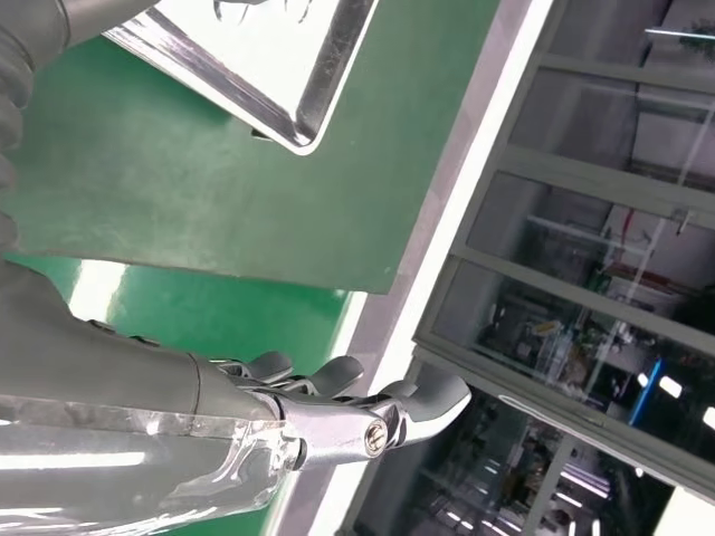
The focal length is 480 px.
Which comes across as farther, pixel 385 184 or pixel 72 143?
pixel 385 184

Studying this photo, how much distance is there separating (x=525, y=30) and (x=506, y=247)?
1.049 metres

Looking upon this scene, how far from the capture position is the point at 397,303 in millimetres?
2416

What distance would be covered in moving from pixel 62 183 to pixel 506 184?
97.96 inches

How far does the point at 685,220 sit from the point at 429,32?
6.813 feet

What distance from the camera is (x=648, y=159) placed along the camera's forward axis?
2311 mm

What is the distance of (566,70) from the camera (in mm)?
2389

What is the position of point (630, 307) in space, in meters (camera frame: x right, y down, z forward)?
(1.235, 0.180, 2.210)

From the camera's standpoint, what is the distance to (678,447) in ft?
7.027

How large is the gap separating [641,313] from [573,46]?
4.397 ft

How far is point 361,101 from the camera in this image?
1.646 feet

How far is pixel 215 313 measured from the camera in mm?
505

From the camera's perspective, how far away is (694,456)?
82.60 inches

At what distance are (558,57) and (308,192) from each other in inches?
94.10

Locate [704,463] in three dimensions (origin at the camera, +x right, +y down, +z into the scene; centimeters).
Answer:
(144.9, 82.0, 203.6)

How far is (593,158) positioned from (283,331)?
2247mm

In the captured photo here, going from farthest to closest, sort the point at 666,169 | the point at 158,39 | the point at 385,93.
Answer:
the point at 666,169
the point at 385,93
the point at 158,39

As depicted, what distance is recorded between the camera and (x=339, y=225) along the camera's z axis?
551 mm

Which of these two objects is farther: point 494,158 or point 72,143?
point 494,158

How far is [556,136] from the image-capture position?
245.3cm

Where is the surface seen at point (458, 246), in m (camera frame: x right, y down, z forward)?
(0.534, -0.115, 2.581)

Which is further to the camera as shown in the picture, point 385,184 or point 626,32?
point 626,32

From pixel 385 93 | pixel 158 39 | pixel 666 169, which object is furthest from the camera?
pixel 666 169
